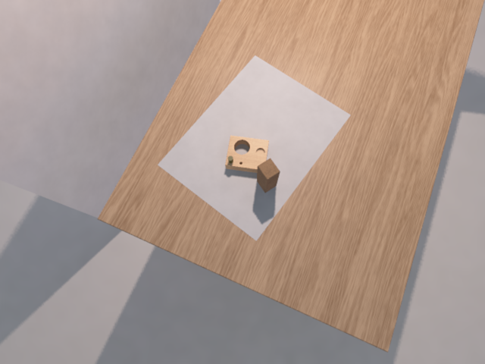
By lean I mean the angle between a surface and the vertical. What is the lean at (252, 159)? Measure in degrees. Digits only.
90

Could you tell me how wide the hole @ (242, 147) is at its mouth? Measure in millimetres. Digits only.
39

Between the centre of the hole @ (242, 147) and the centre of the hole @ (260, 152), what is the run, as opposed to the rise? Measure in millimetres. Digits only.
46

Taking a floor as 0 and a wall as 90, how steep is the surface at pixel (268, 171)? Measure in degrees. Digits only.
1

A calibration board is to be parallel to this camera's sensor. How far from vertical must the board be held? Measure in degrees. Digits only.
73

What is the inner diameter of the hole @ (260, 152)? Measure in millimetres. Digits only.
22

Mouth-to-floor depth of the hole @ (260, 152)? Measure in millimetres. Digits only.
6

